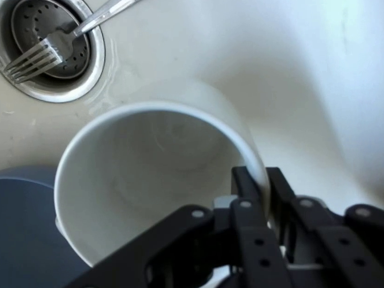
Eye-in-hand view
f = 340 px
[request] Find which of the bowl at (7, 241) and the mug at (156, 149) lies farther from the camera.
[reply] The bowl.
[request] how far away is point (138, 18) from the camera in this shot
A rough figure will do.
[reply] Roughly 31 cm.
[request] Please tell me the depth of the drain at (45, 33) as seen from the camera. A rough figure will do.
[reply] Roughly 34 cm.
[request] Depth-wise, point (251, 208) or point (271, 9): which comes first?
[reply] Point (251, 208).
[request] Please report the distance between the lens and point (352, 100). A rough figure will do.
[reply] Roughly 12 cm.
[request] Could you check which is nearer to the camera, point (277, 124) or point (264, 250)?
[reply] Point (264, 250).
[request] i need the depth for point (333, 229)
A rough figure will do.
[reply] Roughly 10 cm.
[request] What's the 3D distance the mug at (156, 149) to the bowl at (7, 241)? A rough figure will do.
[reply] Roughly 24 cm.
